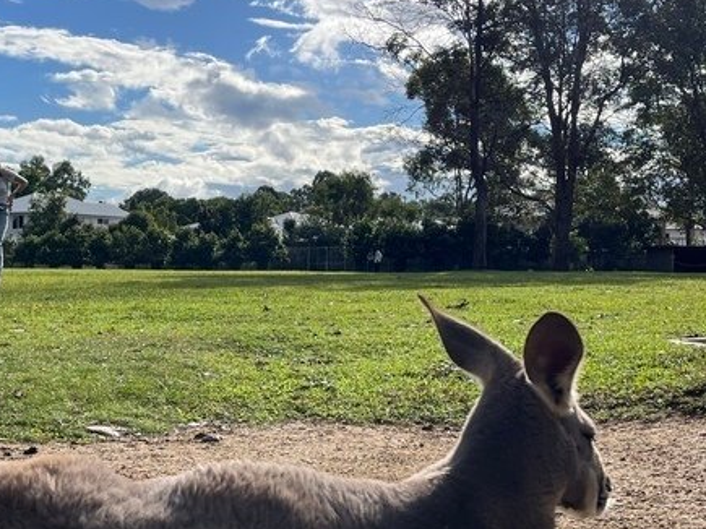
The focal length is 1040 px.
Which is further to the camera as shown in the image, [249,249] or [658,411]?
[249,249]

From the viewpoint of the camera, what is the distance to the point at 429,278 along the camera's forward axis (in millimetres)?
34106

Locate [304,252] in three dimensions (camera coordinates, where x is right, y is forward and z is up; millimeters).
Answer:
(-3089, 64346, 696)

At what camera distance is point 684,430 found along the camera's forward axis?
756cm

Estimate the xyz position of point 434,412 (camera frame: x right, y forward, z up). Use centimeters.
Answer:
(60, 794, -113)

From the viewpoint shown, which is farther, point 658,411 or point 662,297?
point 662,297

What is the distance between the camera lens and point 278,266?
202ft

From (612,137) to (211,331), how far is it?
138 feet

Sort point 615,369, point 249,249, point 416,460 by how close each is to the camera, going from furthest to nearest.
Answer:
point 249,249 > point 615,369 > point 416,460

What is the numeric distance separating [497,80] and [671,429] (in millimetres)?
42185

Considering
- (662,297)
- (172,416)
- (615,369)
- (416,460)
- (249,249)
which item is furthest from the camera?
(249,249)

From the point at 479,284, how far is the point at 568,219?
24.6 m

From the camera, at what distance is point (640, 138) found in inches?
2074

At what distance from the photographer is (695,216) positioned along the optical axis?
180ft

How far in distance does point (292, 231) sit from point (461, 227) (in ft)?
74.9

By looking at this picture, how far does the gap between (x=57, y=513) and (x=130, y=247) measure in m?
59.7

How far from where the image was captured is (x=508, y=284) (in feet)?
85.6

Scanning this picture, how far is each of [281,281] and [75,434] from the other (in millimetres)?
20912

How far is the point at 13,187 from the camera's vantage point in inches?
745

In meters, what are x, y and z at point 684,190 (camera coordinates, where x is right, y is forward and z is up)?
(15.99, 53.27, 3.51)

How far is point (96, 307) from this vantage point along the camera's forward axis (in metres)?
15.6

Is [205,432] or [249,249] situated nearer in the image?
[205,432]

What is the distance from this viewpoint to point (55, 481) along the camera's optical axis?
10.7 feet
